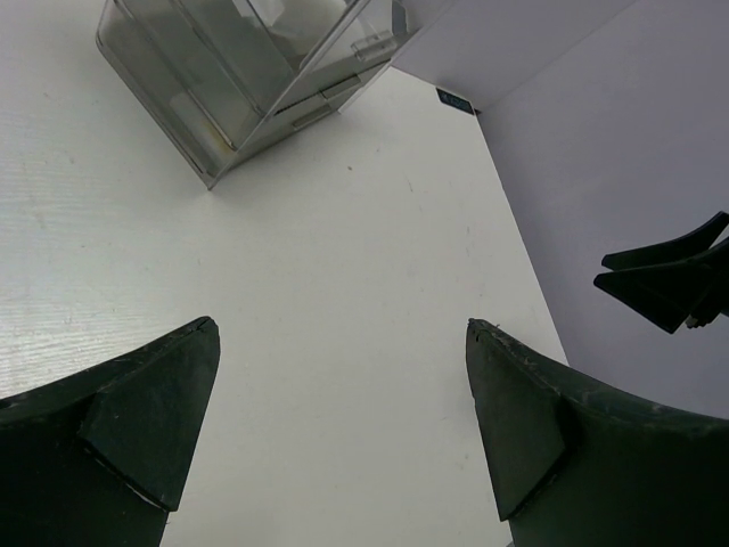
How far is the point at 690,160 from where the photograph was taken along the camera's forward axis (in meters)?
0.668

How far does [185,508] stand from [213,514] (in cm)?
2.2

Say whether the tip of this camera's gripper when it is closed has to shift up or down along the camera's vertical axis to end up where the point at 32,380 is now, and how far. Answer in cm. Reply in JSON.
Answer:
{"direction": "down", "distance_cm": 5.0}

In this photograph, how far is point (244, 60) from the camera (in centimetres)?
33.2

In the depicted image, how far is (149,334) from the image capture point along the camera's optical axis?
34.7 centimetres

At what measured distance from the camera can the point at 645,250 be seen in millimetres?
481

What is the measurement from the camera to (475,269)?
0.673m

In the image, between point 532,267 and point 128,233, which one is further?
point 532,267

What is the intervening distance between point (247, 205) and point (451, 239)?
1.074 ft

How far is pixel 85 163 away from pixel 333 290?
0.253 m

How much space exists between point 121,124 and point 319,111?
0.201 m

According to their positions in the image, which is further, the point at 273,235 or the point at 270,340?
the point at 273,235

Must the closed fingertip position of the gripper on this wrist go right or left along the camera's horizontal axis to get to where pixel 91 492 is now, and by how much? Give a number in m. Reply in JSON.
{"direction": "left", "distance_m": 0.043}

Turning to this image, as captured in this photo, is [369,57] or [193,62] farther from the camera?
[369,57]

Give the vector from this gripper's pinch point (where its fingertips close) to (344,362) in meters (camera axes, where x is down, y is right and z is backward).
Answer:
(0.070, -0.006, -0.306)

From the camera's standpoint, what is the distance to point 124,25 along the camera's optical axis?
1.209 feet

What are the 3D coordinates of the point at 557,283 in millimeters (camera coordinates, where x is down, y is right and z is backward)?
(10, 370, -817)

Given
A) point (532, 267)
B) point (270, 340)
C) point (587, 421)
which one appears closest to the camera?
point (587, 421)

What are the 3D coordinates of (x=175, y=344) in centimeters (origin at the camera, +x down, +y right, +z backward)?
(1.7, -4.7, -11.6)

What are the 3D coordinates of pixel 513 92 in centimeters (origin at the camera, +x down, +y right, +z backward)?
(-36.4, 31.0, -87.5)

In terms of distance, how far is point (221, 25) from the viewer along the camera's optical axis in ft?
1.062

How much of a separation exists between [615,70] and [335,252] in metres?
0.606

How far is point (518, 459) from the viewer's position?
0.099 m

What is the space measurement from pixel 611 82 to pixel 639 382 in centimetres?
50.1

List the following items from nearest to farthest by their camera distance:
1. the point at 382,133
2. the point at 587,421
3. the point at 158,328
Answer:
the point at 587,421
the point at 158,328
the point at 382,133

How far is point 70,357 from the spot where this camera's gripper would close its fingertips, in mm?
253

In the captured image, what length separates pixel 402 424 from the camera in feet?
1.560
